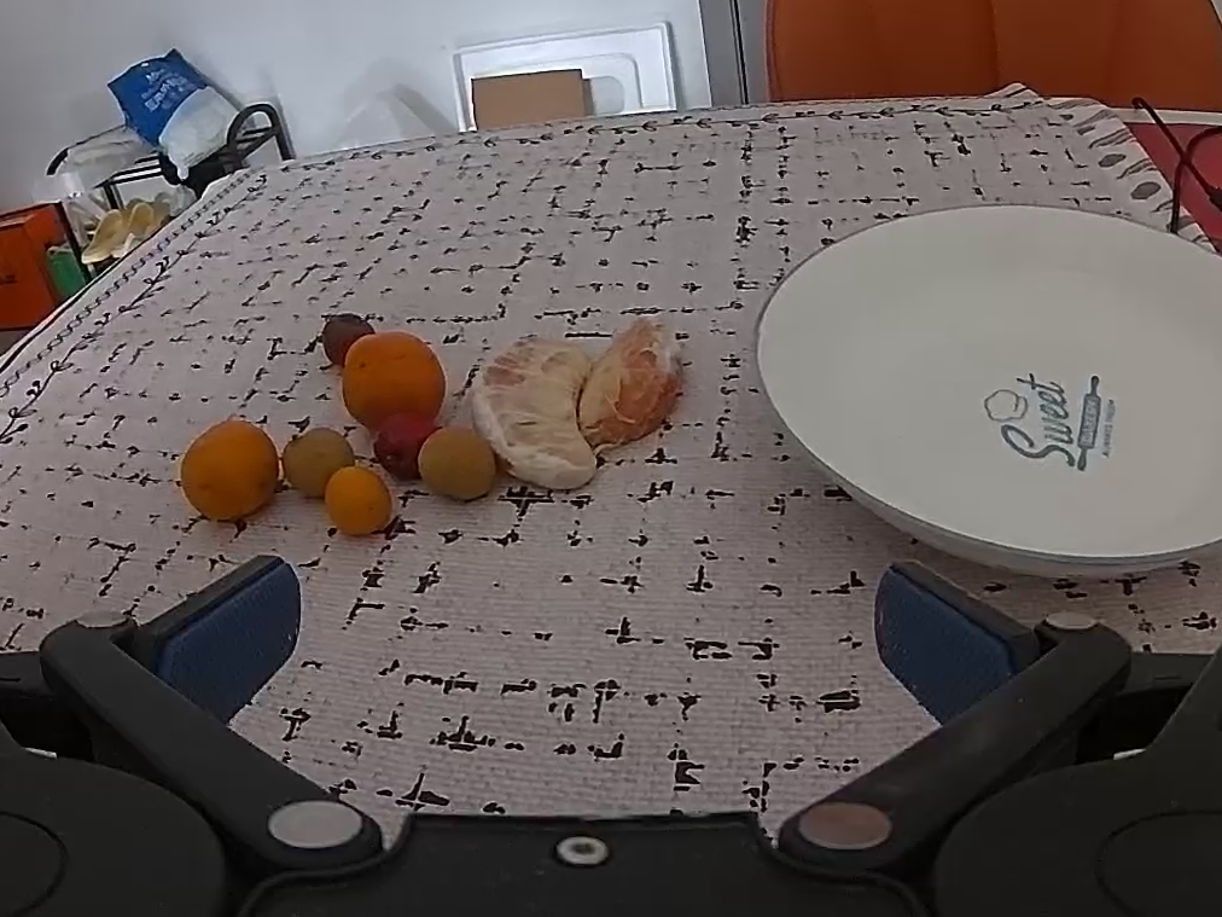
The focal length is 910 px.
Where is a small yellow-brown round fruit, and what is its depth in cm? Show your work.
Location: (459, 465)
Opposite edges: (421, 452), (496, 474)
Apparent size = sqrt((496 - 421)**2 + (474 - 452)**2) = 78 px
Real size ~ 2.8 cm
Depth = focal length * real size / apparent size = 910 * 2.8 / 78 = 32.7 cm
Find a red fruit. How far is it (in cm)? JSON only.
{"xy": [399, 444], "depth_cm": 32.1}
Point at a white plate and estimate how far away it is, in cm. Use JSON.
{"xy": [1042, 388], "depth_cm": 30.1}
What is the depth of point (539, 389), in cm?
34.2
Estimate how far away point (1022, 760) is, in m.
0.062
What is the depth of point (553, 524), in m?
0.297
